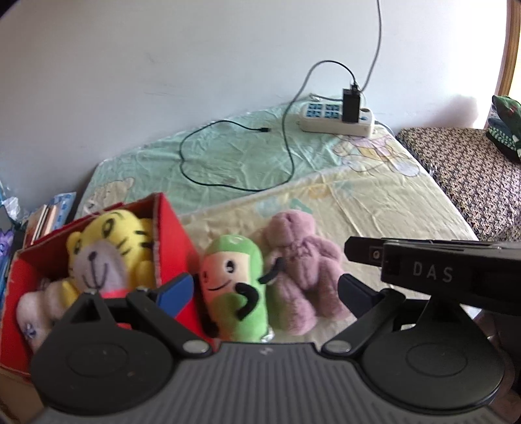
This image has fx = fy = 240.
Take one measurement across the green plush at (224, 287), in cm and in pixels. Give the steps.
Physical span ≈ 6.8 cm
Opposite edges: (201, 287), (265, 289)
Span in pixels = √((265 − 201)² + (289 − 287)²) = 64 px
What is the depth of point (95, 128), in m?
0.504
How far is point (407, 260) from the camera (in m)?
0.092
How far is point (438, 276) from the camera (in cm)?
7.5
